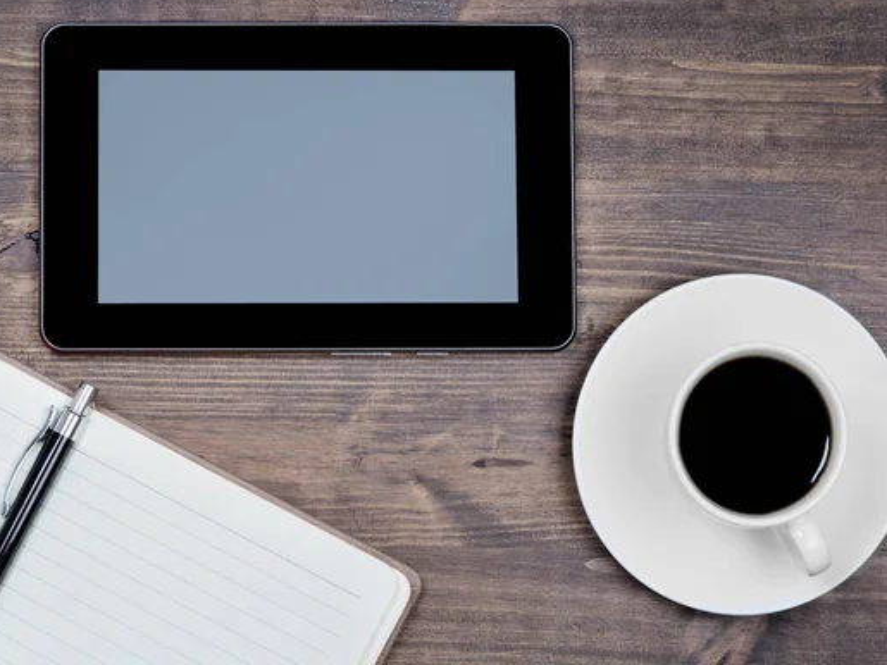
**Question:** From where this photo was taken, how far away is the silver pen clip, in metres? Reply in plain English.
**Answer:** Maybe 0.559 meters.

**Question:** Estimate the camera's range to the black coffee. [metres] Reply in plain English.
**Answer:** 0.536 meters.

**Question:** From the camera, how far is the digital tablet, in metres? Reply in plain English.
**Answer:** Approximately 0.566 meters.

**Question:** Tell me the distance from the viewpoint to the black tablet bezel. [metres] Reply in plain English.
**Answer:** Maybe 0.567 meters.

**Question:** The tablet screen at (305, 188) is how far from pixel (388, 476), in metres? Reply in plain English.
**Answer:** About 0.112 meters, straight-line.

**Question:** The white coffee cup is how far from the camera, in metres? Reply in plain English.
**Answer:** It's roughly 0.518 meters from the lens.

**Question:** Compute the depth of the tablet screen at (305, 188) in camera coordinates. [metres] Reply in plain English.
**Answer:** Close to 0.566 meters.

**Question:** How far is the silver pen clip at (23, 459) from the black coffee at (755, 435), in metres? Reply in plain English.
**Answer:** Roughly 0.265 meters.

